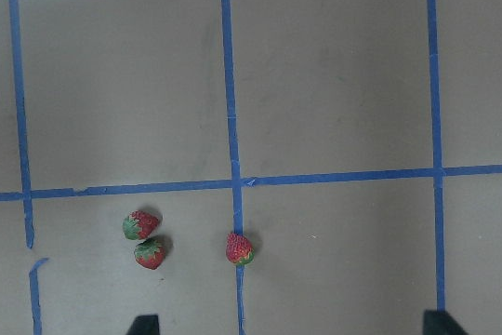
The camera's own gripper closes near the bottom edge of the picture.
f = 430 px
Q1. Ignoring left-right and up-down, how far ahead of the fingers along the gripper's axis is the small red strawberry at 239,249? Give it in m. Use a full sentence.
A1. The gripper's remaining advance to be level with the small red strawberry at 239,249 is 0.32m.

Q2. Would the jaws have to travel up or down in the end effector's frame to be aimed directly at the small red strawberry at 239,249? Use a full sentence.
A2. In the gripper frame, pointing straight at the small red strawberry at 239,249 requires the gripper to move down.

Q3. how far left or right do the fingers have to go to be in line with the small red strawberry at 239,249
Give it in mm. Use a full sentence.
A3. In the left-right direction, the small red strawberry at 239,249 is displaced from the claw by 34mm left.

